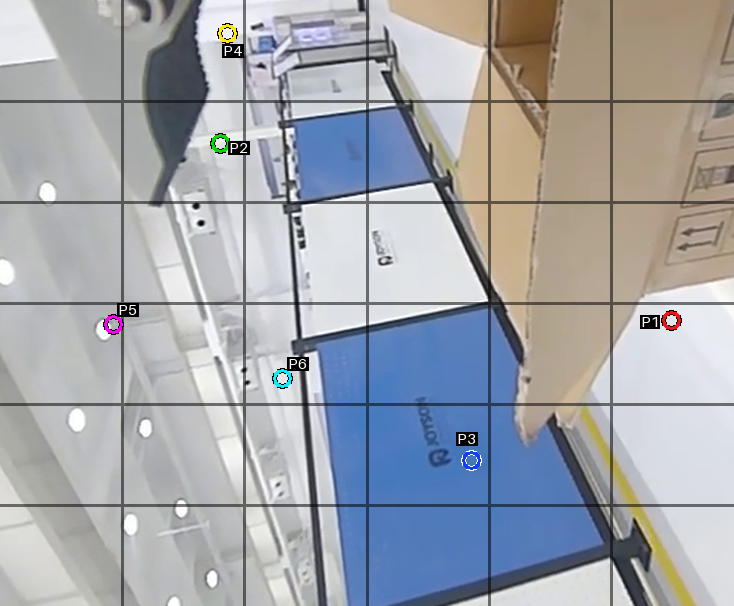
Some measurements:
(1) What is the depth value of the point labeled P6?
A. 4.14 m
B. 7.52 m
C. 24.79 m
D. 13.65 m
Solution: B.
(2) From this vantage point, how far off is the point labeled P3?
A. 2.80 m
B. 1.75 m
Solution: A.
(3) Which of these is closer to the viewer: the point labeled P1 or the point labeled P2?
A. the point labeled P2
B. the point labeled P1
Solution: B.
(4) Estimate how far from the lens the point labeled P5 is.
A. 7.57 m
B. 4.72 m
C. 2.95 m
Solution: A.
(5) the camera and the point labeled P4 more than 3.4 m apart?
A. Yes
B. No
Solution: A.
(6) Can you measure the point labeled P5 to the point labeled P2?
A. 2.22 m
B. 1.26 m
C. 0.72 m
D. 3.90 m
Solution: A.
